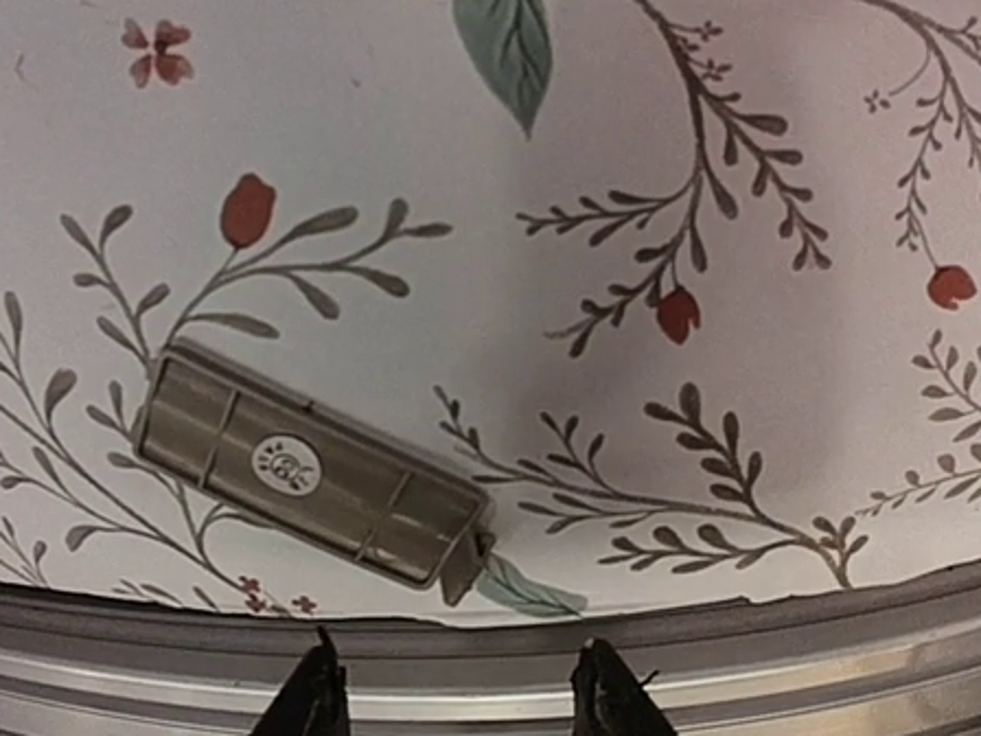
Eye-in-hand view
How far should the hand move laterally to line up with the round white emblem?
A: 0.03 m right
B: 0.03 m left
B

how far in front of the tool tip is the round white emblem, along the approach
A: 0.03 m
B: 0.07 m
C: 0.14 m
A

